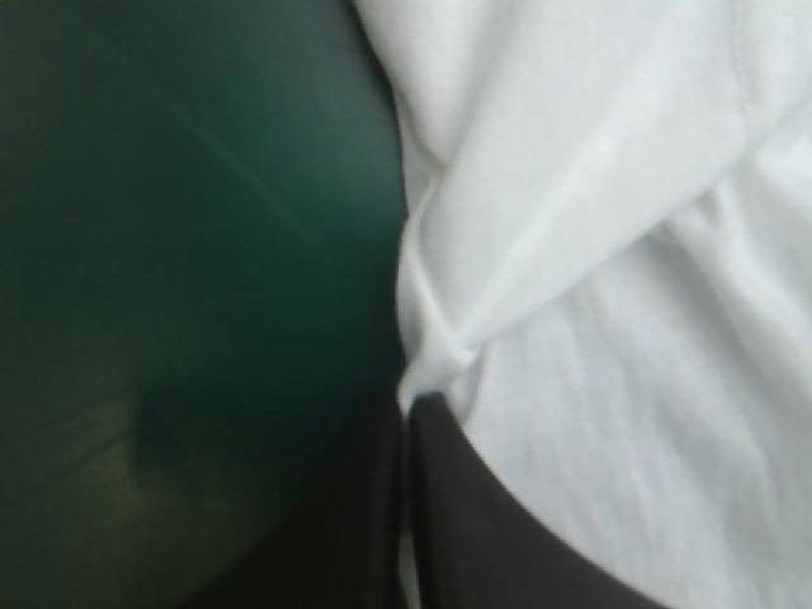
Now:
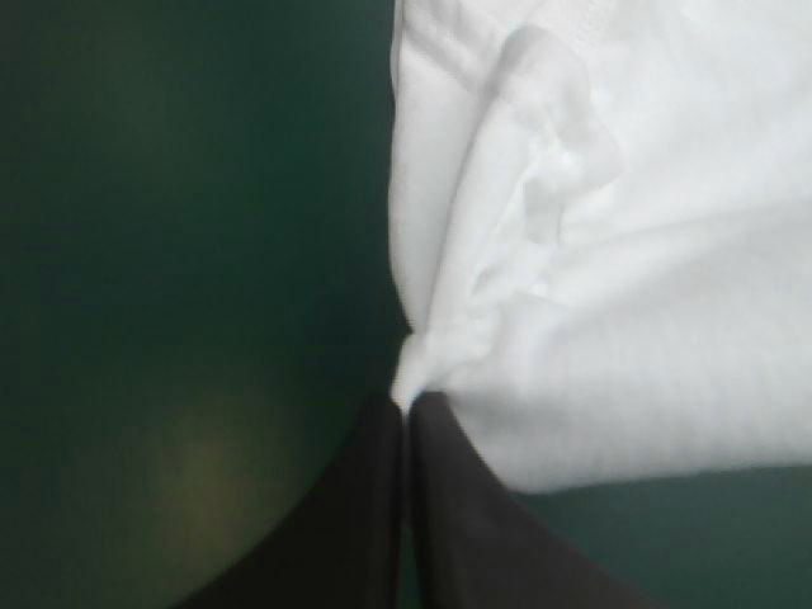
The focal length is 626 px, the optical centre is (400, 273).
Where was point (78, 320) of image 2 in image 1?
out of view
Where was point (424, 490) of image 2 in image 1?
on the gripper
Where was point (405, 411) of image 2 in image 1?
on the gripper
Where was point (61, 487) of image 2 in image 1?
out of view
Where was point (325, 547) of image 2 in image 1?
on the gripper
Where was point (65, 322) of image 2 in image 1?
out of view
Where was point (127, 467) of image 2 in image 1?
out of view
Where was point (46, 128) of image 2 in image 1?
out of view
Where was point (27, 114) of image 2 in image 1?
out of view
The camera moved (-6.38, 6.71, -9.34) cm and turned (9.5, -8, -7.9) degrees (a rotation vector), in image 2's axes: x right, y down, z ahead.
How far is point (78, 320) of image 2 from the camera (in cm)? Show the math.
In image 1: out of view, so can't triangulate
Estimated depth ≈ 23.2 cm
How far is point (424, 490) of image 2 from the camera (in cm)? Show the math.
In image 1: it moves with the camera, so can't triangulate
Estimated depth ≈ 8.7 cm
